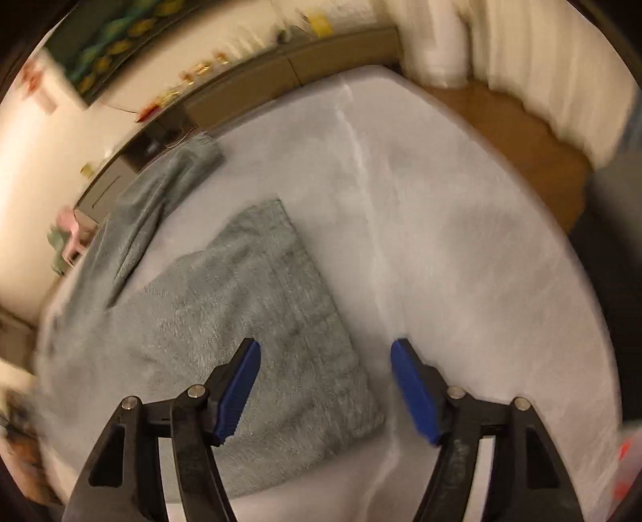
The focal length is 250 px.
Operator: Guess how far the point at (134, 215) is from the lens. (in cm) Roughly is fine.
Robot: 27 cm
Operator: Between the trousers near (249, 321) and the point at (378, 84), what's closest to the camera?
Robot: the trousers near (249, 321)
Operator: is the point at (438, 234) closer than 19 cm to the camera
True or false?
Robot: true
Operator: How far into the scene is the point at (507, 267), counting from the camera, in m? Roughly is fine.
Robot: 0.12 m
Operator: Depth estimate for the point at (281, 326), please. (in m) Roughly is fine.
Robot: 0.14 m
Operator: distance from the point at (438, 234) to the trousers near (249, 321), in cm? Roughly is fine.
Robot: 13 cm
